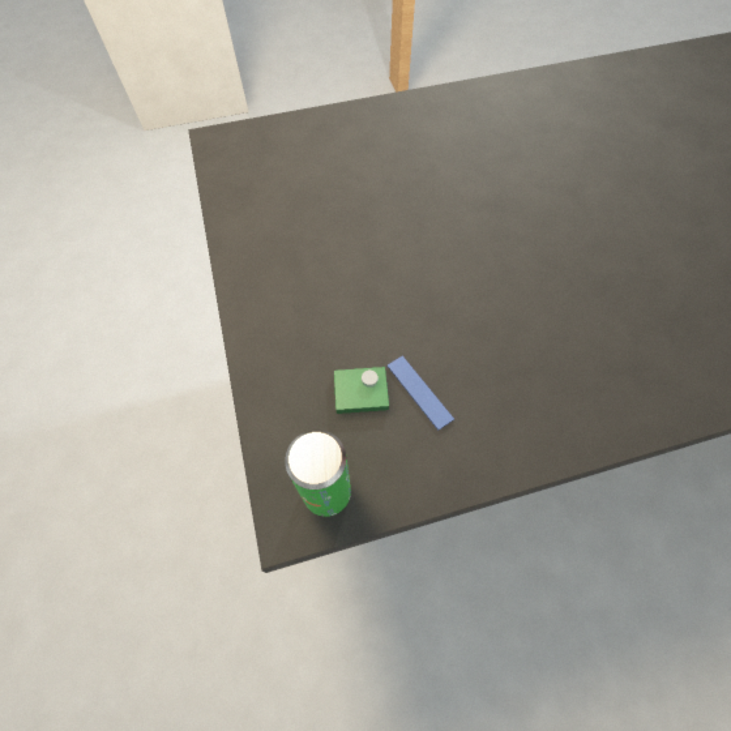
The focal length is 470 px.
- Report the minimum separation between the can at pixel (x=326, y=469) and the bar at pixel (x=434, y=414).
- Approximately 120 millimetres.
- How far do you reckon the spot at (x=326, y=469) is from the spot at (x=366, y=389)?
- Approximately 181 millimetres.
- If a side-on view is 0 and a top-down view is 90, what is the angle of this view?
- Approximately 62°.
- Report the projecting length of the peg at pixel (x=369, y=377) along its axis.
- Approximately 8 millimetres.
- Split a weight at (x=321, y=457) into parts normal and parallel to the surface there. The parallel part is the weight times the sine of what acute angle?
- Approximately 0°.
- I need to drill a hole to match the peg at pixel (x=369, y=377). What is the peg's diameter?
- Approximately 19 millimetres.
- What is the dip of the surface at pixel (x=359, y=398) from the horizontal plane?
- Approximately 0°.
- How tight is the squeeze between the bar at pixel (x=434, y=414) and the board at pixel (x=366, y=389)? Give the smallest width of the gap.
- Approximately 7 millimetres.
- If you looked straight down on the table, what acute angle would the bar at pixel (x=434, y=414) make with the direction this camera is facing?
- Approximately 34°.
